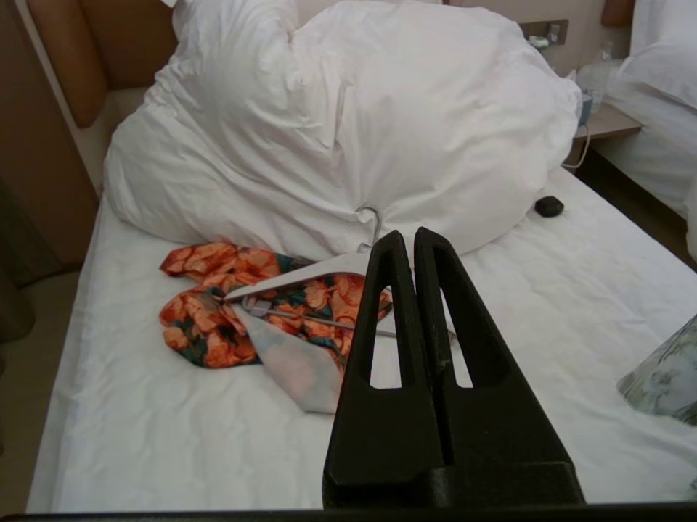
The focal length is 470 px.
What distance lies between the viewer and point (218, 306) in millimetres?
826

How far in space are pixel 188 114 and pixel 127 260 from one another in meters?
0.328

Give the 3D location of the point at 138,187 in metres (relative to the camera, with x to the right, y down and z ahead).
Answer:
(-0.441, -0.155, 1.005)

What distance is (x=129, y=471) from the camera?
654mm

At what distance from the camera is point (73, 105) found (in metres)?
1.134

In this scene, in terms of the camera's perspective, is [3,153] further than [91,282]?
Yes

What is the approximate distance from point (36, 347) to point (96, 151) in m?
0.800

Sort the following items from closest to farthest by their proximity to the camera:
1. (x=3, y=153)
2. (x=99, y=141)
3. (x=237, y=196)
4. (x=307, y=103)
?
(x=307, y=103), (x=237, y=196), (x=99, y=141), (x=3, y=153)

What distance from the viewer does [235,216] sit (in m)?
0.923

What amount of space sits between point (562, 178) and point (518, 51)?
1.086ft

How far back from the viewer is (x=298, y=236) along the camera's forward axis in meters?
0.893

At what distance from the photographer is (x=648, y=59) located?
1475 millimetres

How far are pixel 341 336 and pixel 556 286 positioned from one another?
1.372ft

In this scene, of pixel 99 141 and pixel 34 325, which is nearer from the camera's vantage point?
pixel 99 141

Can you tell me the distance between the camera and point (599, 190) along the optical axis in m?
1.779

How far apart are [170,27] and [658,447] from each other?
58.39 inches

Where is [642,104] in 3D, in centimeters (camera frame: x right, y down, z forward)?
(98.2, -52.5, 153.1)

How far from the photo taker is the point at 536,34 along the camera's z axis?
1719 mm

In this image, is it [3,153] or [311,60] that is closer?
[311,60]

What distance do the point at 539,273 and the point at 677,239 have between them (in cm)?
91.9

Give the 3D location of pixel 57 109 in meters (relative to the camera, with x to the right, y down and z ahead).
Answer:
(-0.680, -0.354, 1.125)

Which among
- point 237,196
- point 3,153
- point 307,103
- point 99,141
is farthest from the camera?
point 3,153

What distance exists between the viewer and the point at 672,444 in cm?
62.1
